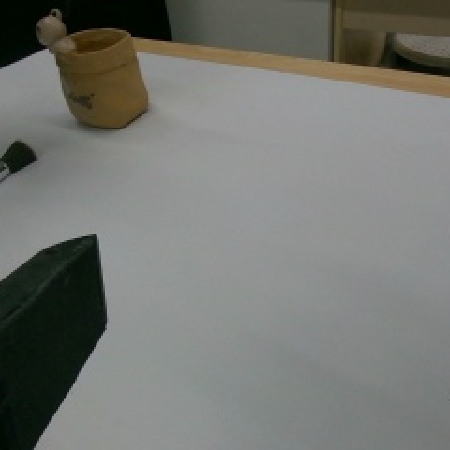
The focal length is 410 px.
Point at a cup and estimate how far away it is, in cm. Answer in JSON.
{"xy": [105, 92], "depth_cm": 38.6}
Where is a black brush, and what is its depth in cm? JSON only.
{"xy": [17, 158], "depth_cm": 36.8}
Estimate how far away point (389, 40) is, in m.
1.932
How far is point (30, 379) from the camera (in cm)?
6.5
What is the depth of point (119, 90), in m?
0.391
